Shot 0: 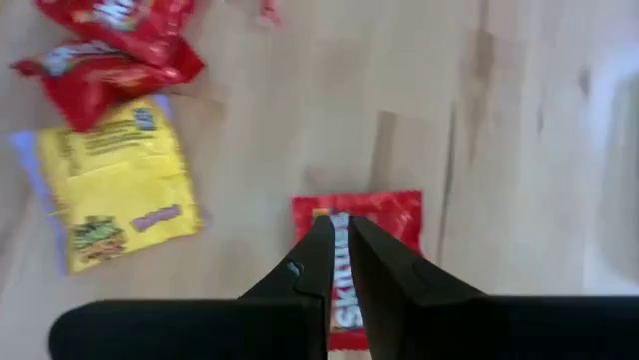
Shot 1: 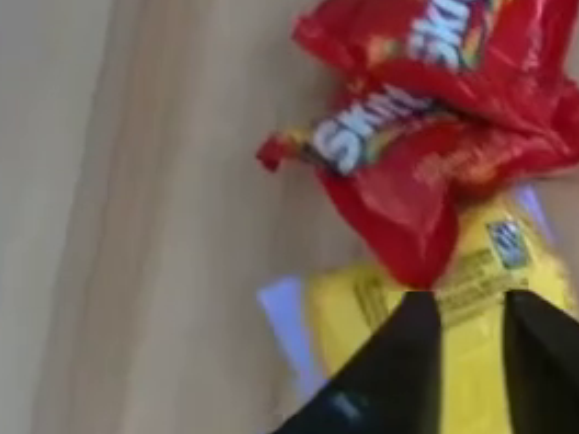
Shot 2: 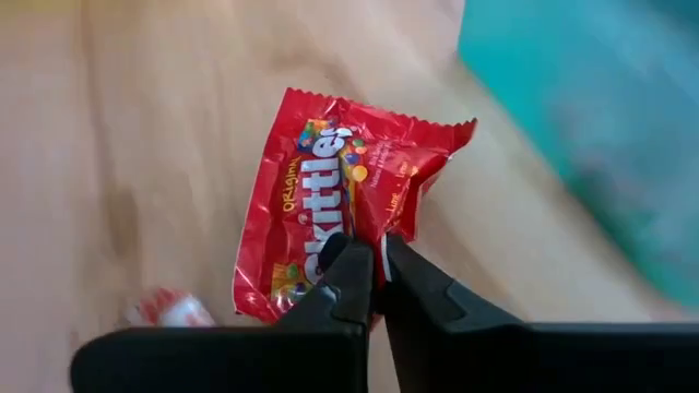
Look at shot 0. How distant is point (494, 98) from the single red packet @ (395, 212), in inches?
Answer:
3.8 inches.
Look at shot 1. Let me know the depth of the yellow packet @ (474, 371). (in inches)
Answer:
6.4 inches.
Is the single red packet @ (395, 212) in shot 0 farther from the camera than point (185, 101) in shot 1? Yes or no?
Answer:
No.
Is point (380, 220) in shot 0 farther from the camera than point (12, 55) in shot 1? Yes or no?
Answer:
No.
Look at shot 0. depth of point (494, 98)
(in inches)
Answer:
7.8 inches.
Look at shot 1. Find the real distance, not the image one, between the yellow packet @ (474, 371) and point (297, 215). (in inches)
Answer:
2.6 inches.
